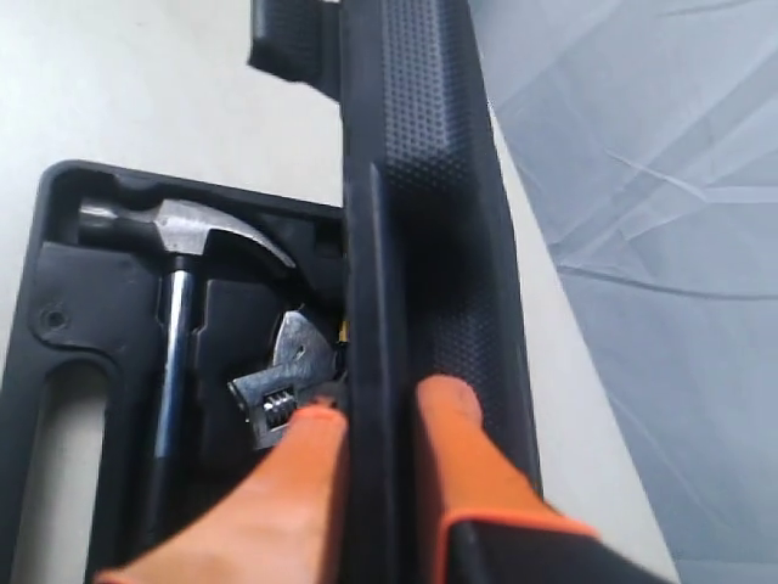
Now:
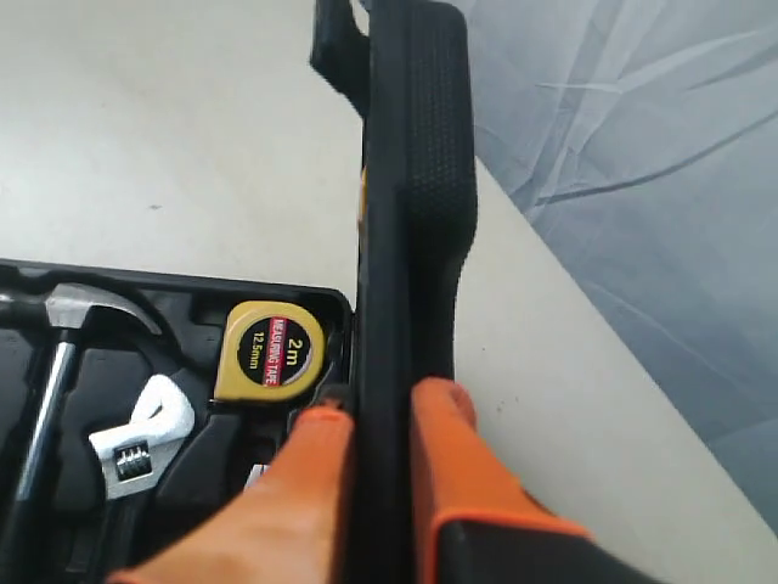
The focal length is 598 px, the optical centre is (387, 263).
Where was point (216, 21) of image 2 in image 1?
out of view
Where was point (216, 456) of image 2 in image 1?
hidden
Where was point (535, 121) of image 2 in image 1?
[590, 188]
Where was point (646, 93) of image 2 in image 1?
[738, 213]
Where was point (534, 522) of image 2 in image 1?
on the gripper
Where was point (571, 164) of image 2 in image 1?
[615, 247]
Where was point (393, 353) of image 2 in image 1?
moved
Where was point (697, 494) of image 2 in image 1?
out of view
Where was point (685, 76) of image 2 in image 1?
out of view
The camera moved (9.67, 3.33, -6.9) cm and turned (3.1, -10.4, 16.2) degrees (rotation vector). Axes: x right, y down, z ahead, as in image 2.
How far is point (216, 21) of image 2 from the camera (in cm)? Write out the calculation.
Same point in image 1: out of view, so can't triangulate
Depth by eye ≈ 50.6 cm
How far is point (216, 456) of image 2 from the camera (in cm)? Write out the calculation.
Same point in image 1: hidden, so can't triangulate
Depth by eye ≈ 29.9 cm
